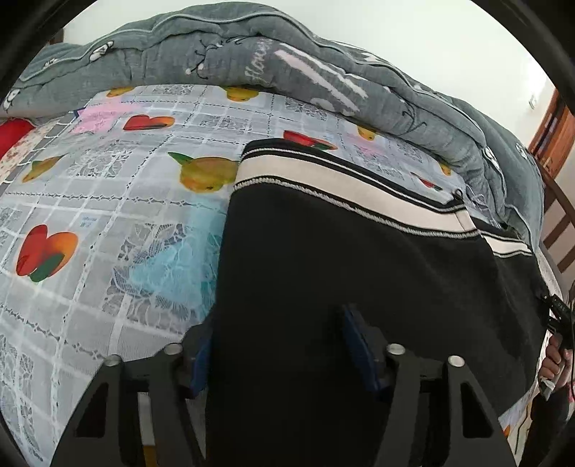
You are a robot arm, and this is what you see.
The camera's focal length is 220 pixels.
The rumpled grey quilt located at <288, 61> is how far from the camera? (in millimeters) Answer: 268
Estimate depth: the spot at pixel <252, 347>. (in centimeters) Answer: 9.4
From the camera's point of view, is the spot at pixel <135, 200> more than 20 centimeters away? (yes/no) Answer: no
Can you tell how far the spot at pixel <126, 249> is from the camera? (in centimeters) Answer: 11.7
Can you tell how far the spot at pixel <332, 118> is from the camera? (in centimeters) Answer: 34.8
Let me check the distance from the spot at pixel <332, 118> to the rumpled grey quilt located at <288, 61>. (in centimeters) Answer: 13.5
